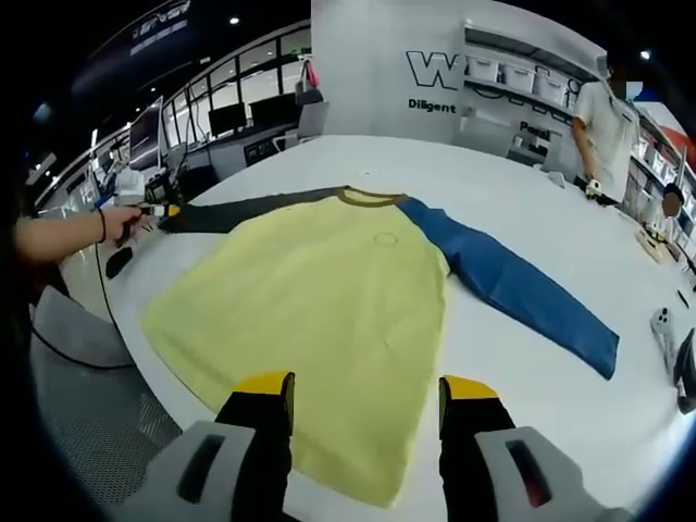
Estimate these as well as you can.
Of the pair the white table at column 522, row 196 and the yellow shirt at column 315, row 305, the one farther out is the white table.
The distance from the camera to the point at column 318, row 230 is 337 mm.
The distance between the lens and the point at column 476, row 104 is 1741 mm.
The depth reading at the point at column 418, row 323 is 214 mm.
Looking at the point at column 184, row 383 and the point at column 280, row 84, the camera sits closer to the point at column 184, row 383.
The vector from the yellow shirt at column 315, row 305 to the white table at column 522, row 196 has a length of 573 mm.
